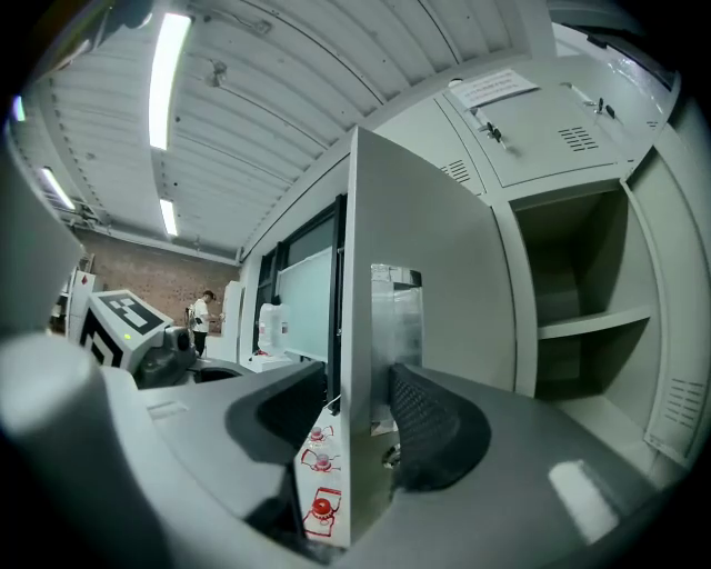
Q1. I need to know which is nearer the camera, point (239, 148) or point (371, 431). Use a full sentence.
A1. Between point (239, 148) and point (371, 431), the one more in the foreground is point (371, 431).

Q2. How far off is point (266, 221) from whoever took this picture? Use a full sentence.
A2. The depth of point (266, 221) is 2.63 m.

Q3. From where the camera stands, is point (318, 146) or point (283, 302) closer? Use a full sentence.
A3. Comparing point (318, 146) with point (283, 302), the nearer to the camera is point (318, 146).

